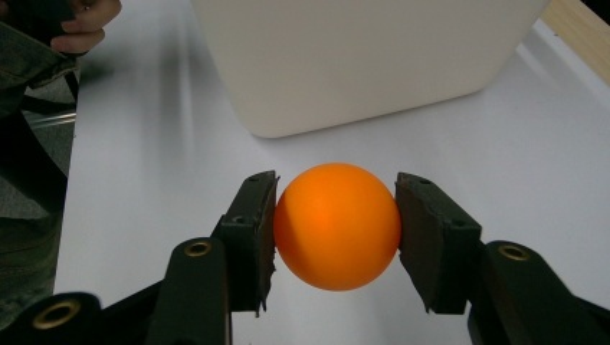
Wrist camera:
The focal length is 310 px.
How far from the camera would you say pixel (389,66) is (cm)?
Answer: Roughly 22.5 cm
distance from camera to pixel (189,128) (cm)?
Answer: Roughly 29.0 cm
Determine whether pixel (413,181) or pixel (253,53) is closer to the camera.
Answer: Pixel (413,181)
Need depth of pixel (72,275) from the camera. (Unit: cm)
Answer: Roughly 22.8 cm
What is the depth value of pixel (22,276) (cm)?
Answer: Roughly 33.3 cm
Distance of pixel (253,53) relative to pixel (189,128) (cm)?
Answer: Roughly 13.1 cm
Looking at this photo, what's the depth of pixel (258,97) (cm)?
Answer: Roughly 22.3 cm
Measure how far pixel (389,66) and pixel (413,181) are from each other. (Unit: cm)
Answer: Roughly 16.4 cm
